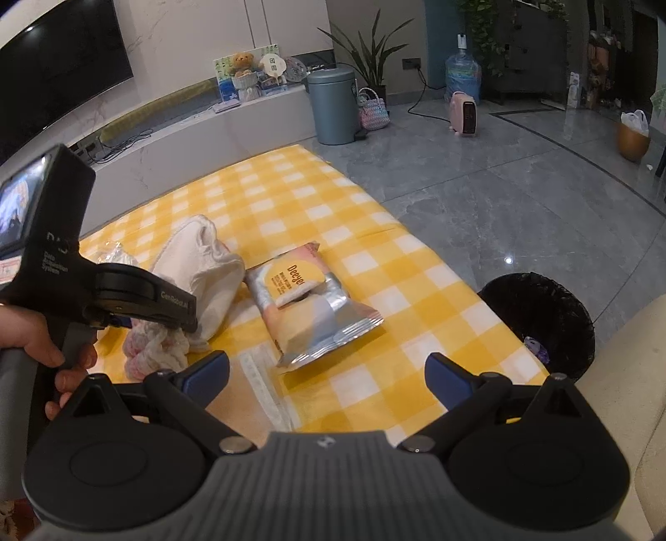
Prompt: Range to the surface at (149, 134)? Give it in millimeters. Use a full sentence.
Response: In this image, the depth of the surface at (149, 134) is roughly 1369 mm.

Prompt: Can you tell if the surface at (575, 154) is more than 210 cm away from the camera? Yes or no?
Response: no

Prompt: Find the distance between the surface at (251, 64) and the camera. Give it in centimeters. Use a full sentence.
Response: Seen from the camera, the surface at (251, 64) lies at a depth of 135.3 cm.

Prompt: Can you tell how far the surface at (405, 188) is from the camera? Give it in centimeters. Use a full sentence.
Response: Measured from the camera, the surface at (405, 188) is 111.4 cm away.

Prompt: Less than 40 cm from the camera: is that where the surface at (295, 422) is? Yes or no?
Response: yes

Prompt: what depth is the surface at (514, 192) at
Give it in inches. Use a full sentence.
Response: The surface at (514, 192) is at a depth of 40.4 in.

